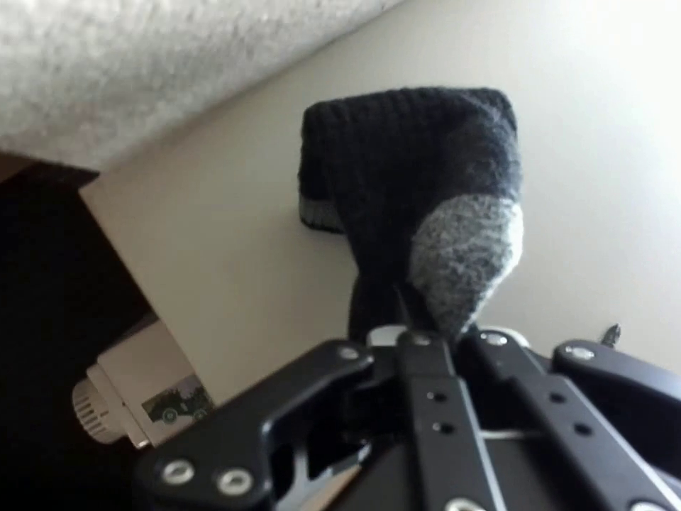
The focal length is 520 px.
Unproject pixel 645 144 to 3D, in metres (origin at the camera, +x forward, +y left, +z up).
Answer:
(0.264, -0.154, 0.056)

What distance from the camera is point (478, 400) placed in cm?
12.6

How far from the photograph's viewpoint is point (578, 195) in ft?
0.856

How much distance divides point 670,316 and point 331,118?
212 mm

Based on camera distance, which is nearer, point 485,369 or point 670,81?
point 485,369

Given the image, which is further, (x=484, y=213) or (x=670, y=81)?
(x=670, y=81)

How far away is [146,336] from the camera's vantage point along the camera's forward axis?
41.6 cm

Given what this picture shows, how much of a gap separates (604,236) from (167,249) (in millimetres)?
214

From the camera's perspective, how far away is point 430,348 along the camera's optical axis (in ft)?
0.408

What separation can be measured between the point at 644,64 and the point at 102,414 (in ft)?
1.470

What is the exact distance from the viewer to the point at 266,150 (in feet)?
0.797

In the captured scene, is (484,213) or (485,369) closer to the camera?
(485,369)

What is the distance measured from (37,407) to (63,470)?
0.137 m

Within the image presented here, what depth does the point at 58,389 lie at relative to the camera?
103.5 cm

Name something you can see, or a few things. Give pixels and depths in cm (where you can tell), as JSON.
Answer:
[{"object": "sock", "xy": [407, 150], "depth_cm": 16.8}, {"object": "wall", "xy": [60, 71]}, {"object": "sill", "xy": [237, 284], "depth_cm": 24.2}]

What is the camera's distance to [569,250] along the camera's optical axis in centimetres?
26.1

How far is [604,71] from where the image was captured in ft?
0.855

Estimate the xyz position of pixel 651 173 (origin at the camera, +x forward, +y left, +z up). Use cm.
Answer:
(26.4, -15.7, 4.1)
